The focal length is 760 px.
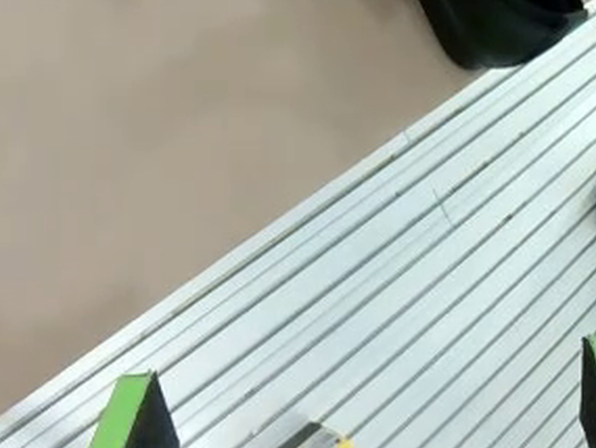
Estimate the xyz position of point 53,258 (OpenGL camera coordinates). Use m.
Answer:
(-0.135, -0.020, -0.406)

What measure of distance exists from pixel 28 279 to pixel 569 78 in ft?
2.004

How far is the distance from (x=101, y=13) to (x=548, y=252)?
1.750ft

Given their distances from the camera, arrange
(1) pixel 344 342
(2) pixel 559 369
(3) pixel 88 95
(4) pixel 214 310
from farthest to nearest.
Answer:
(2) pixel 559 369, (1) pixel 344 342, (4) pixel 214 310, (3) pixel 88 95

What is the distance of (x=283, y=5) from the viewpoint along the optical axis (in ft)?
1.535

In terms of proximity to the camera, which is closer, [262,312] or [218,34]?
[218,34]

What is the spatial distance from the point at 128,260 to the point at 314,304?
243mm

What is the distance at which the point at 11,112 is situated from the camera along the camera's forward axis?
392mm

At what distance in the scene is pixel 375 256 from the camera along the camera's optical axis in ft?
2.178

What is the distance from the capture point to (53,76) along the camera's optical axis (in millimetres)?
403

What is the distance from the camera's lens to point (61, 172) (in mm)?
406

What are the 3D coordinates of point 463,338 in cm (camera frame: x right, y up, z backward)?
(15.7, -11.1, -71.2)

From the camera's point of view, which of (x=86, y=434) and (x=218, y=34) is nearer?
(x=218, y=34)

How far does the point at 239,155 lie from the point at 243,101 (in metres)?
0.033

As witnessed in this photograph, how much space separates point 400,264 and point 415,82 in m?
0.210

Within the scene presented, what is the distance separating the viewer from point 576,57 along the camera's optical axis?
78.1 centimetres

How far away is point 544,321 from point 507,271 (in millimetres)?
79

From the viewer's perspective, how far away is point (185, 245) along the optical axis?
0.441m

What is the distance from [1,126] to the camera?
15.35 inches

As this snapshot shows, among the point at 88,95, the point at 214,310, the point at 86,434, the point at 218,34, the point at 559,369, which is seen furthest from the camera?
the point at 559,369

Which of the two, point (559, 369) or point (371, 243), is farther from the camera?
point (559, 369)

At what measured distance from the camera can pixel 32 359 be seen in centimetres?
39.9

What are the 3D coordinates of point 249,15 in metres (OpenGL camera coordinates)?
(-0.031, 0.128, -0.457)
